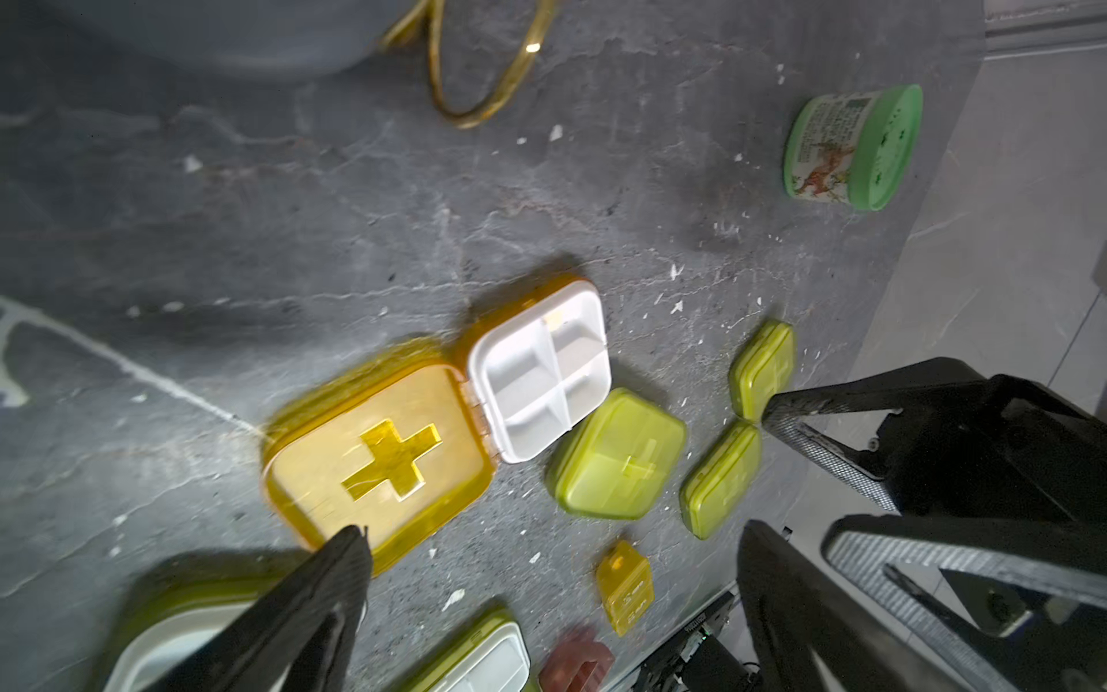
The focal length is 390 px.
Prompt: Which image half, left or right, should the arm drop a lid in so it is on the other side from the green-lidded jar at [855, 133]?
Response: Left.

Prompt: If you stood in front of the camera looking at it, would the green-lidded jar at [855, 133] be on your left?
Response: Yes.

